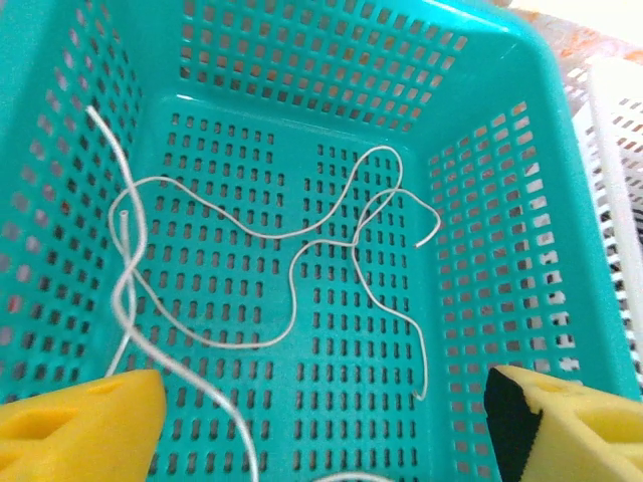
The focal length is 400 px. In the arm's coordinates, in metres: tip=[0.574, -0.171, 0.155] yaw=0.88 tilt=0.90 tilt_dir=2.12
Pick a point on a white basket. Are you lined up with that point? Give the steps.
White basket: at (608, 125)
Spot straight below the gripper: (230, 396)
Gap right in the image ≈ 0.191 m
Gap up in the image ≈ 0.147 m
Image right, in the arm's axes = (cos(yaw), sin(yaw)) = (cos(0.88), sin(0.88)) = (0.637, 0.771)
Image up, in the arm's axes = (-sin(yaw), cos(yaw)) = (-0.771, 0.637)
Move = gap right * image right + gap up * image up = 0.191 * (0.637, 0.771) + 0.147 * (-0.771, 0.637) = (0.008, 0.241) m
New position = tip + move = (0.574, -0.171) + (0.008, 0.241) = (0.582, 0.070) m
Distance to move = sqrt(0.008^2 + 0.241^2) = 0.241 m
Lined up (within 0.02 m)? 0.241 >= 0.02, so no
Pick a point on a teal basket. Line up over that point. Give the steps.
Teal basket: at (253, 100)
Spot straight below the gripper: (230, 396)
Gap right in the image ≈ -0.001 m
Gap up in the image ≈ 0.186 m
Image right, in the arm's axes = (cos(yaw), sin(yaw)) = (cos(0.88), sin(0.88)) = (0.637, 0.771)
Image up, in the arm's axes = (-sin(yaw), cos(yaw)) = (-0.771, 0.637)
Move = gap right * image right + gap up * image up = -0.001 * (0.637, 0.771) + 0.186 * (-0.771, 0.637) = (-0.144, 0.118) m
New position = tip + move = (0.574, -0.171) + (-0.144, 0.118) = (0.430, -0.053) m
Distance to move = sqrt((-0.144)^2 + 0.118^2) = 0.186 m
Lined up before moving (within 0.02 m)? 0.186 >= 0.02, so no
